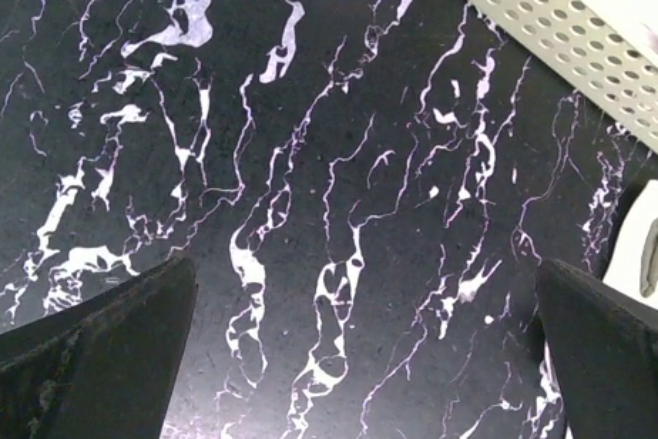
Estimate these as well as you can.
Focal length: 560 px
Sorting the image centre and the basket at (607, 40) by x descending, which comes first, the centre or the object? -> the object
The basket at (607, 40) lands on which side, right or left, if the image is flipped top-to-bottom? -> right
